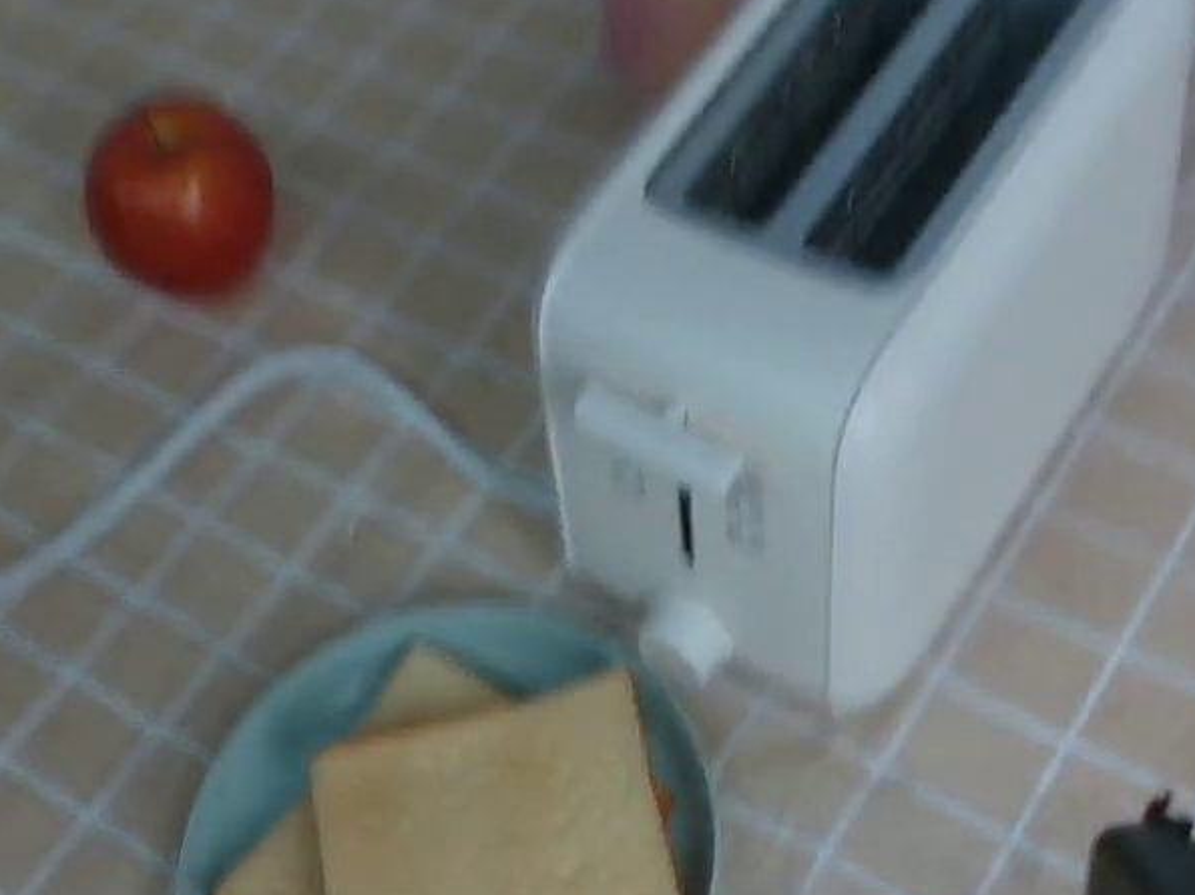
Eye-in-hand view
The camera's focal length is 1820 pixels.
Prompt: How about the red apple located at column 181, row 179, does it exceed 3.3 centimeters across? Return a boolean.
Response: True

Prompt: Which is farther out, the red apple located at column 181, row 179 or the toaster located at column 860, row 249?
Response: red apple

